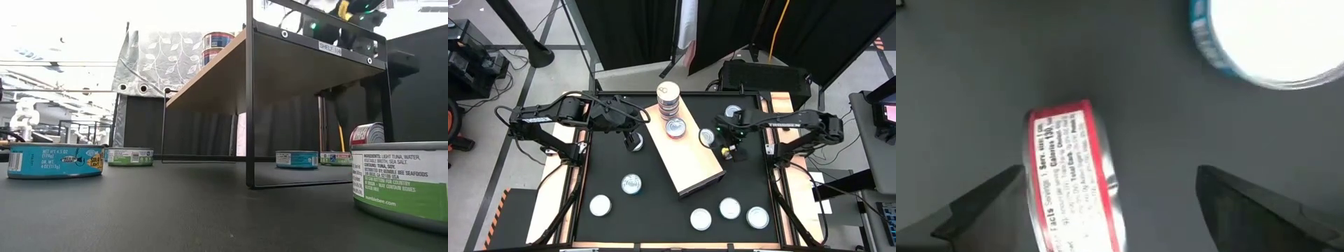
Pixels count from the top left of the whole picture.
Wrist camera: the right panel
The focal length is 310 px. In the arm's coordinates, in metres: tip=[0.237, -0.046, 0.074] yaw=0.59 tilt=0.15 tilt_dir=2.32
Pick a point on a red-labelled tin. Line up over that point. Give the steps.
Red-labelled tin: pixel (1071, 195)
Spot straight below the gripper: (1111, 178)
Gap right in the picture ≈ -0.014 m
Gap up in the picture ≈ -0.005 m
Picture right, in the arm's axes = (cos(yaw), sin(yaw)) = (cos(0.59), sin(0.59)) = (0.831, 0.556)
Picture up, in the arm's axes = (-sin(yaw), cos(yaw)) = (-0.556, 0.831)
Move = gap right × picture right + gap up × picture up = -0.014 × (0.831, 0.556) + (-0.005) × (-0.556, 0.831) = (-0.009, -0.012) m
New position = tip + move = (0.237, -0.046) + (-0.009, -0.012) = (0.228, -0.058) m
Length of the move = √((-0.009)² + (-0.012)²) = 0.015 m
Lined up already (within 0.02 m)? 0.015 < 0.02, so yes
